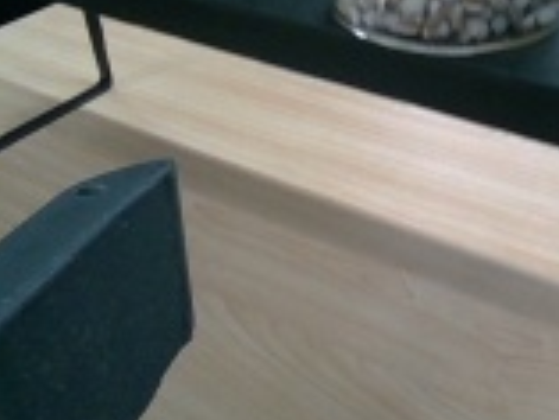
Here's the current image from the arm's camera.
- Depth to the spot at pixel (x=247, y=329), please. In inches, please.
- 16.3 in.
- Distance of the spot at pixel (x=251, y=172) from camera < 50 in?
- Yes.
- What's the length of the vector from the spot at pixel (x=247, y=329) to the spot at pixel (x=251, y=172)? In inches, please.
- 5.4 in.
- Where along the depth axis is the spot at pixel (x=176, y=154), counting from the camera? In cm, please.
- 54.8 cm.
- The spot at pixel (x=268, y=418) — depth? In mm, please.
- 370 mm.
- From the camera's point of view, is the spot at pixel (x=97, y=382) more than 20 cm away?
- No.
